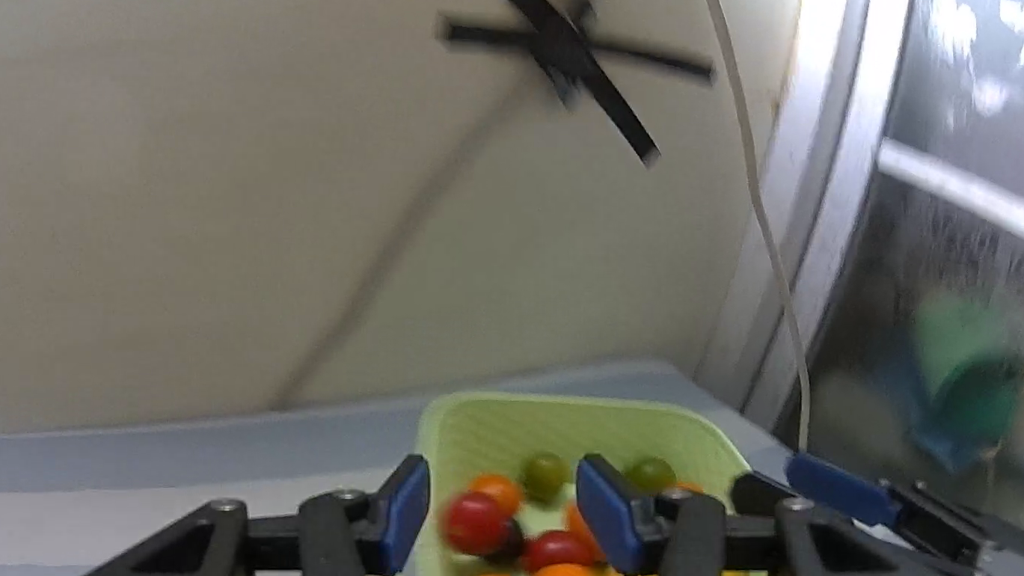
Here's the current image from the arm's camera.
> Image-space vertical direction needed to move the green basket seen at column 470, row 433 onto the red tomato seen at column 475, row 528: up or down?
down
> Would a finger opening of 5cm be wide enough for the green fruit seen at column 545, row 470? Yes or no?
yes
